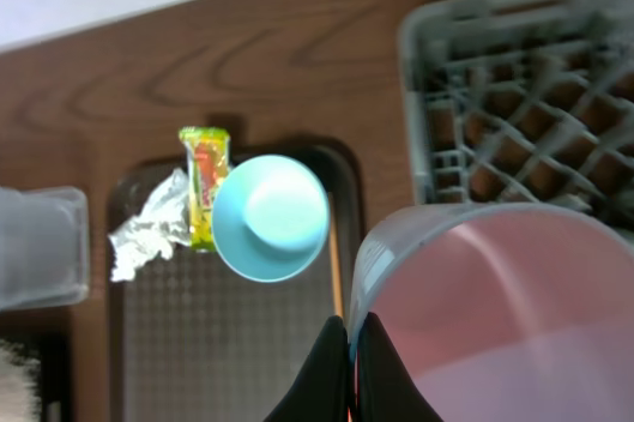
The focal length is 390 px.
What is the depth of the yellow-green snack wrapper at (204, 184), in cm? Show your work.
Real span: about 12.8 cm
Edges: (204, 127), (204, 248)
Span in pixels = 248 - 127 = 121 px
Distance from the camera = focal length * real span / span in pixels = 390 * 12.8 / 121 = 41.3 cm
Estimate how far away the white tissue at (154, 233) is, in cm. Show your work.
Real span: about 12.1 cm
Edges: (110, 279), (187, 200)
Span in pixels = sqrt((187 - 110)^2 + (279 - 200)^2) = 110 px
Distance from the camera = focal length * real span / span in pixels = 390 * 12.1 / 110 = 42.9 cm
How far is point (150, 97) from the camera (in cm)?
47.1
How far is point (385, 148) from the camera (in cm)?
40.1
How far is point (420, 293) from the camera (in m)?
0.148
